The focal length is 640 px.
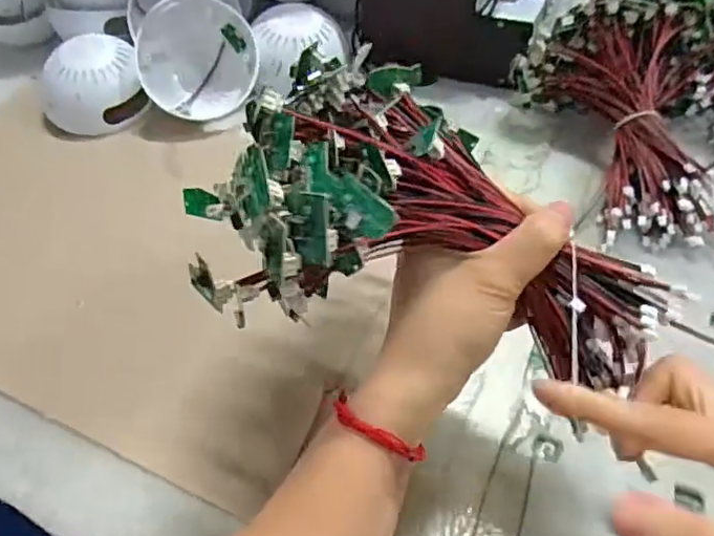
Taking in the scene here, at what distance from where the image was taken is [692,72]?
578mm

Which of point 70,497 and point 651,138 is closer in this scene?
point 70,497

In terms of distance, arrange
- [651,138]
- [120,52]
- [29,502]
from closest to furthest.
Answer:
[29,502] < [651,138] < [120,52]

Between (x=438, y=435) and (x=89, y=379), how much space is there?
317 millimetres

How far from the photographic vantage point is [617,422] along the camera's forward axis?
26.4 cm

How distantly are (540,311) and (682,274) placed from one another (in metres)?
0.234

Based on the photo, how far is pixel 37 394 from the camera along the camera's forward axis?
0.508m

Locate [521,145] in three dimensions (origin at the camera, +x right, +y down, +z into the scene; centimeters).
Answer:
(14.5, -10.9, 58.9)

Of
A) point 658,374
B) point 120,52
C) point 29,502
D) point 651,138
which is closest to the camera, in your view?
point 658,374

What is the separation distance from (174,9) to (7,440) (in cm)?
41.1

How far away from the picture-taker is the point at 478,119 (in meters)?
0.611

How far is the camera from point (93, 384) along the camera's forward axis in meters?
0.546

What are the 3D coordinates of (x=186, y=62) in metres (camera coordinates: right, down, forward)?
(-0.169, -0.202, 0.623)

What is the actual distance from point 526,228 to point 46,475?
321 mm

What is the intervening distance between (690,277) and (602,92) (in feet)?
0.559

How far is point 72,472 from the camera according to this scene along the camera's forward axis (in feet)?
1.279

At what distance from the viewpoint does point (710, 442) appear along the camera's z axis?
0.833 feet

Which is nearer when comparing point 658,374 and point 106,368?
point 658,374

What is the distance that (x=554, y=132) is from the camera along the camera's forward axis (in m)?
0.610

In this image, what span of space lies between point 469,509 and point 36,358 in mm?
380

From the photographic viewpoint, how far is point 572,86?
0.575 metres

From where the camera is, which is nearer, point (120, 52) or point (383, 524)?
point (383, 524)

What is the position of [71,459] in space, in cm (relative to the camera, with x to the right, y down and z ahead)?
(-18.1, 12.2, 39.2)
